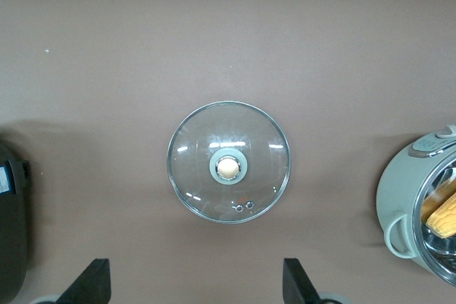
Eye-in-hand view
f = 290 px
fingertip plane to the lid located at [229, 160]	36.9 cm
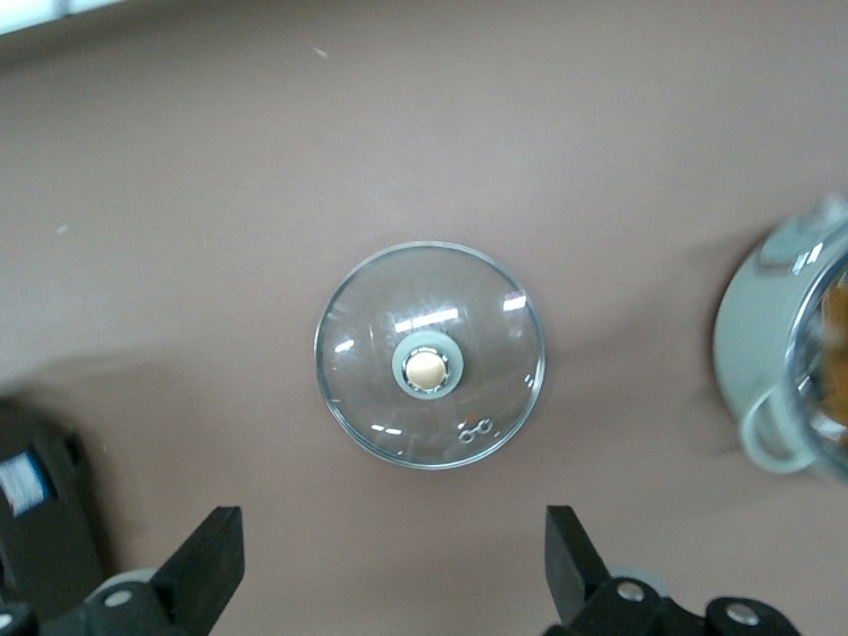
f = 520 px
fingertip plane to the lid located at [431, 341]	34.8 cm
